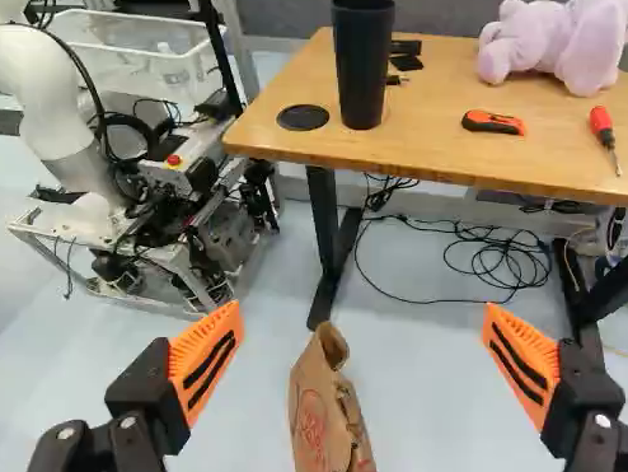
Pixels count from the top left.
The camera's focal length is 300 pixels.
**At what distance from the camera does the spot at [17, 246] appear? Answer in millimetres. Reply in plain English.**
Looks like 1479 millimeters.

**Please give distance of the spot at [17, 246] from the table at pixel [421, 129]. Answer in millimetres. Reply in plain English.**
The distance is about 1761 millimeters.

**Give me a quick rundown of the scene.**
A wooden-topped table with black legs stands on a pale floor, holding a black cup, a purple plush toy and a couple of orange or red hand tools. A white robot arm on a metal frame is at the left, and loose black cables lie under the table. Two orange gripper fingers are in the foreground with a brown paper bag between them.

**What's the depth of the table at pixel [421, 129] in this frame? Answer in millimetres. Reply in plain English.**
That's 500 millimeters.

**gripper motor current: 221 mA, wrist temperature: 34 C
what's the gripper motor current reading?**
The gripper motor current is 221 mA.

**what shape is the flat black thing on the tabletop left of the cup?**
It's round, like a disc.

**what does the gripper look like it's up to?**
Probably picking up a brown paper bag

